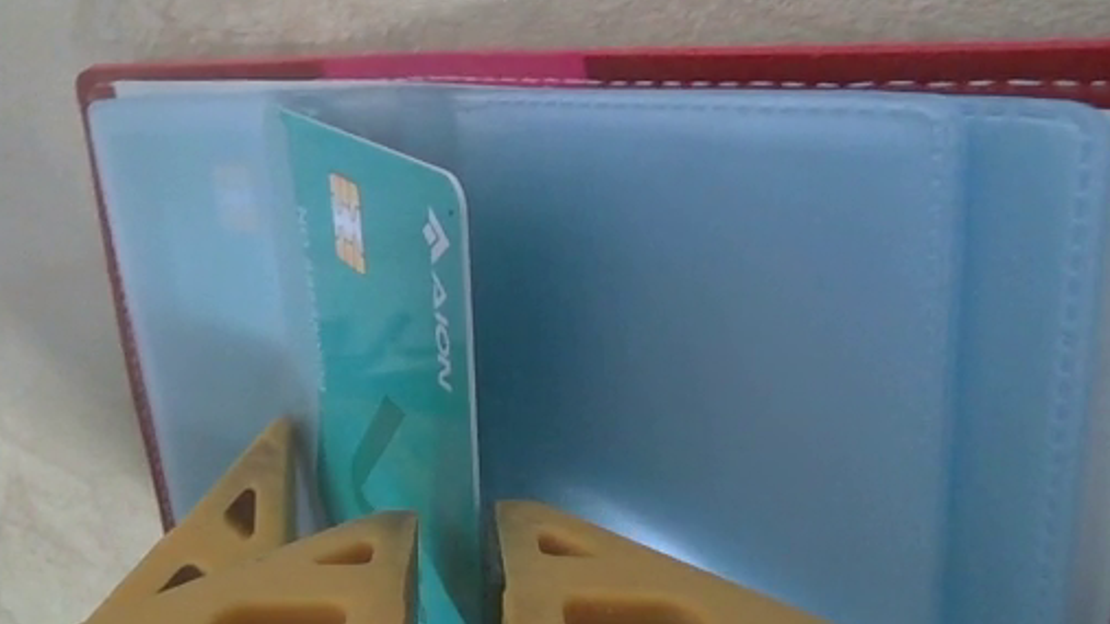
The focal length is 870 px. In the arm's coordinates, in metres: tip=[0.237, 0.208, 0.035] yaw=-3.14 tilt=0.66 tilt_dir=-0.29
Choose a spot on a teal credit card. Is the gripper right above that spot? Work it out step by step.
Teal credit card: pixel (382, 329)
Going straight down, the gripper lands at: (466, 538)
Error right in the image ≈ -0.016 m
Error up in the image ≈ 0.019 m
Image right, in the arm's axes = (cos(yaw), sin(yaw)) = (cos(-3.14), sin(-3.14)) = (-1.000, -0.002)
Image up, in the arm's axes = (-sin(yaw), cos(yaw)) = (0.002, -1.000)
Move = error right × image right + error up × image up = -0.016 × (-1.000, -0.002) + 0.019 × (0.002, -1.000) = (0.016, -0.019) m
Goal = tip + move = (0.237, 0.208) + (0.016, -0.019) = (0.253, 0.189) m
Distance to move = √(0.016² + (-0.019)²) = 0.025 m
Lined up (within 0.02 m)? 0.025 ≥ 0.02, so no
